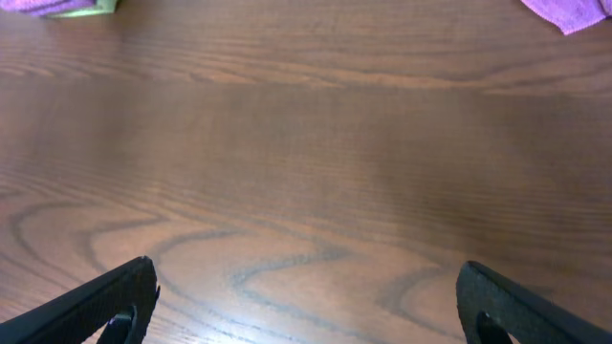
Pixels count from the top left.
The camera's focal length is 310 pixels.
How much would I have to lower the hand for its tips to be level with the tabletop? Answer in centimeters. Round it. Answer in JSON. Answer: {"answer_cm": 19}
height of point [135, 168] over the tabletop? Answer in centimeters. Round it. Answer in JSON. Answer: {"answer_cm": 0}
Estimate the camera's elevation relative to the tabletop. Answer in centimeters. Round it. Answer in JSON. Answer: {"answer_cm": 29}
